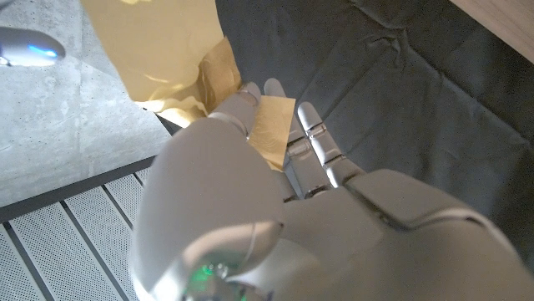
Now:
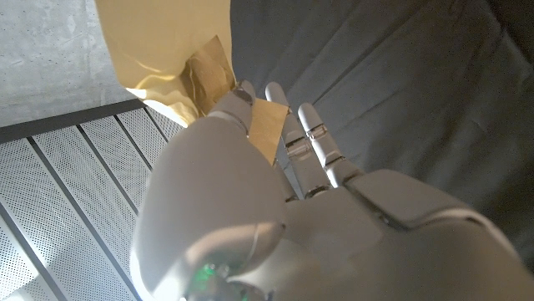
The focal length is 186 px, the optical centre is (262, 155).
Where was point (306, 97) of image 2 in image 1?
hidden
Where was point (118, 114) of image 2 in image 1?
[107, 184]
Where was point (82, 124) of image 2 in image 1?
[66, 199]
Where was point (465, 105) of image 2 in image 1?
[432, 138]
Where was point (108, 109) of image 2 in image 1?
[97, 180]
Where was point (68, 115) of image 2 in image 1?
[53, 192]
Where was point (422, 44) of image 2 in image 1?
[380, 92]
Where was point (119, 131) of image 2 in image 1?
[106, 202]
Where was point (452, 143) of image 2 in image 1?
[432, 173]
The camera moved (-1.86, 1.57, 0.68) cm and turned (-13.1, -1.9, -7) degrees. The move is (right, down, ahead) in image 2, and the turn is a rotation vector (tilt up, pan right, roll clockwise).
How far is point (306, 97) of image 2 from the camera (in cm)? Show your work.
In image 1: hidden, so can't triangulate
Estimated depth ≈ 56.3 cm
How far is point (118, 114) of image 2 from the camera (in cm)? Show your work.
In image 1: (107, 184)
Lens distortion: small
Corrected for the turn = (107, 184) rotated by (13.1, 1.9, 7) degrees = (117, 123)
Disparity in y = 123 − 114 = 9 px, too small to triangulate
Estimated depth ≈ 124.1 cm
